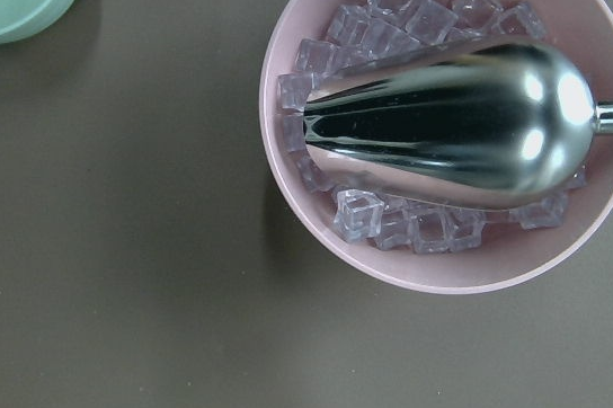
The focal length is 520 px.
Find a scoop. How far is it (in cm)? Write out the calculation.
Location: (476, 123)
Edge pixels: (486, 40), (500, 208)
Span in the image = √((500 - 486)² + (208 - 40)²) = 169 px
Actual span ≈ 8.9 cm
Depth = focal length × actual span / span in the image = 520 × 8.9 / 169 = 27.4 cm
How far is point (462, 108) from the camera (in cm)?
26.3
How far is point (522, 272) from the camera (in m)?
0.27
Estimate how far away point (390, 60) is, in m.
0.29
